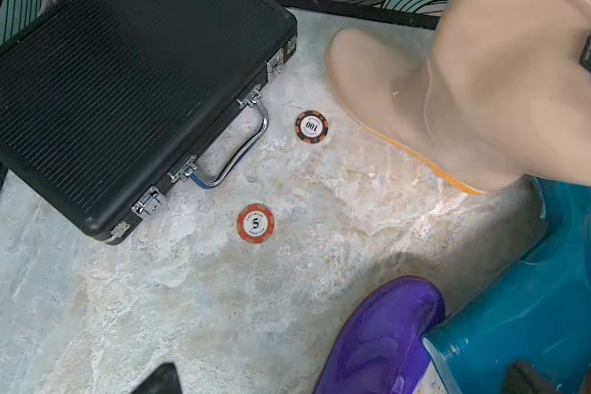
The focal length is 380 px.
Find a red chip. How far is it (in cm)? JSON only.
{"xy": [257, 219], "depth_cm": 41.7}
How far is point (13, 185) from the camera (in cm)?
39.8
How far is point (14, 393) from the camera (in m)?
0.343
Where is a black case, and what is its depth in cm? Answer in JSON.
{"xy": [118, 86], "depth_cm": 38.5}
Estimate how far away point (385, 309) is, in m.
0.368
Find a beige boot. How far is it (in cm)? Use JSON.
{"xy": [502, 112], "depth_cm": 23.8}
